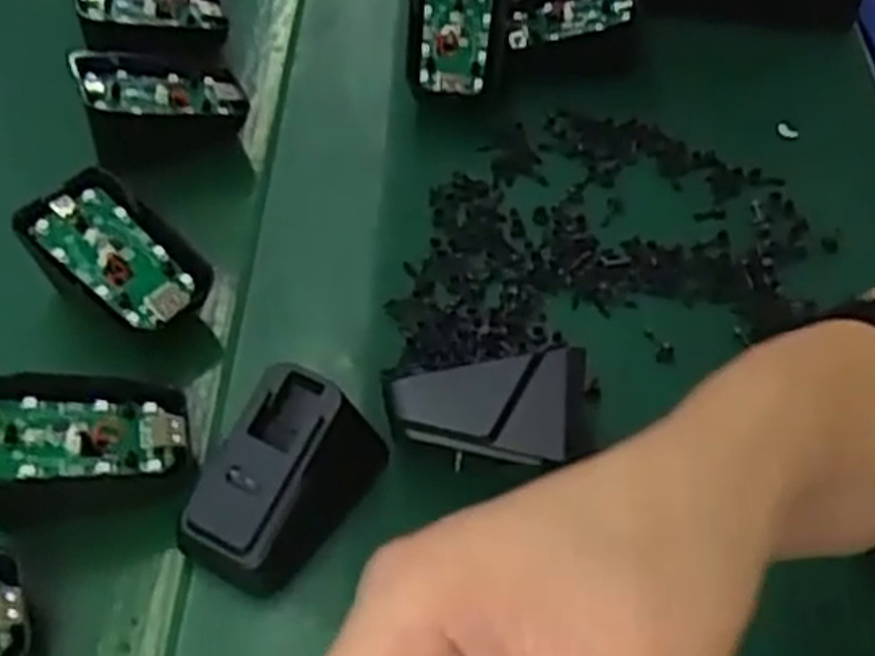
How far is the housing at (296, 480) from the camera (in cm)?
34.2
